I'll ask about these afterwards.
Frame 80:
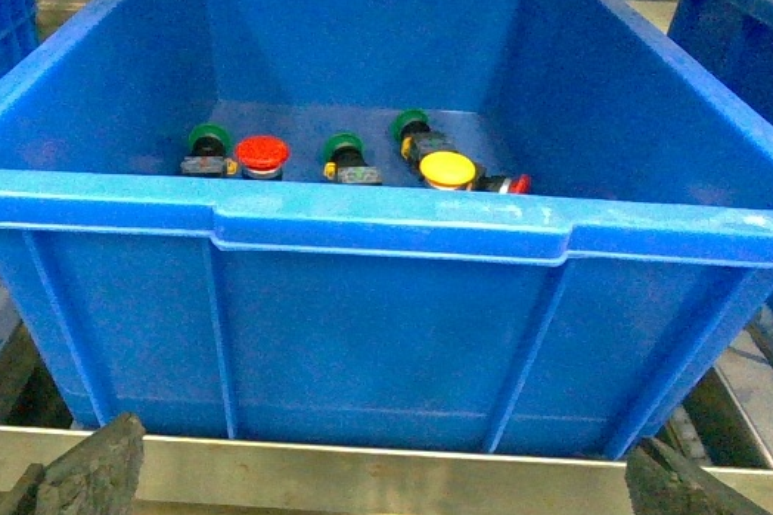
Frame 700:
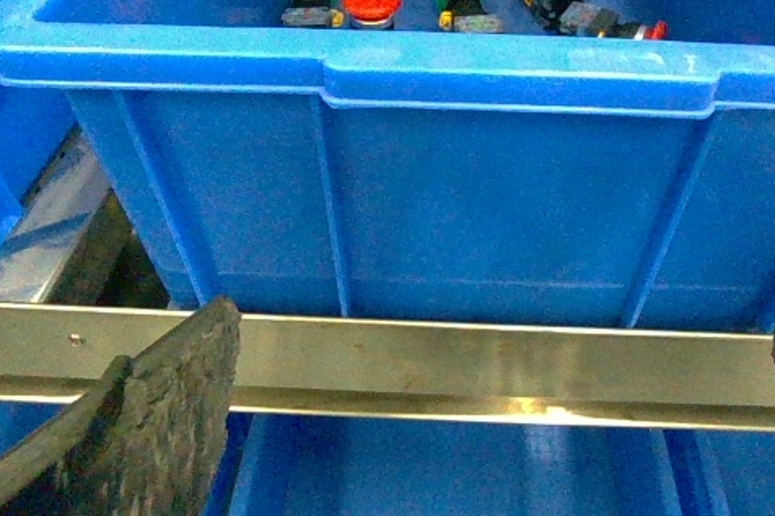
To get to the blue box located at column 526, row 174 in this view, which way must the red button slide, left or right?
Right
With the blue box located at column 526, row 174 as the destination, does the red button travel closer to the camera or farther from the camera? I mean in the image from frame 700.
Closer
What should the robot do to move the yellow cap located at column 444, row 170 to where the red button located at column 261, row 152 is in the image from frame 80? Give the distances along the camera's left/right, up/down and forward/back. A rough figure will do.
Left 16 cm, then up 2 cm, then forward 0 cm
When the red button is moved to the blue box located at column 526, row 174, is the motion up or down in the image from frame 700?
Down
